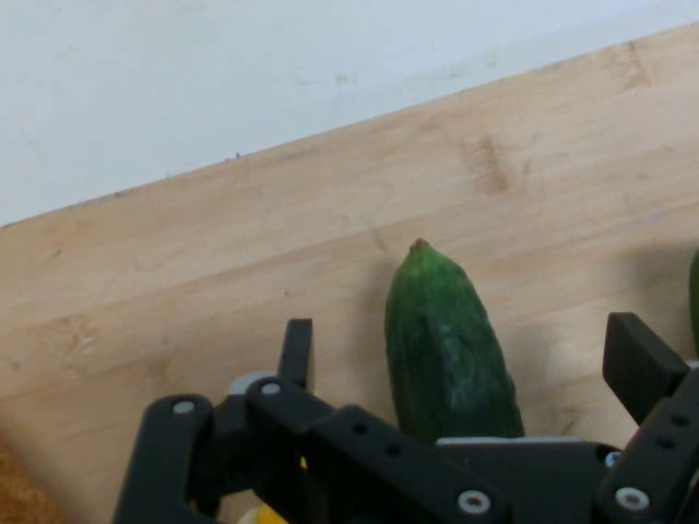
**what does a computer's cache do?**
it keeps often-used data close at hand so it can be fetched faster.

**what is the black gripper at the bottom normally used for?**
it's used for grabbing and holding objects.

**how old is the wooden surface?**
can't tell from the photo

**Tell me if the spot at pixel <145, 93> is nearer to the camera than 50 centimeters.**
yes

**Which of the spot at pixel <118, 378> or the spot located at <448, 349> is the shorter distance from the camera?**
spot located at <448, 349>

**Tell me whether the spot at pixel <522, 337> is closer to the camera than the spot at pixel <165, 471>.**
no

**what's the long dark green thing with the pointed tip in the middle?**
looks like a cucumber

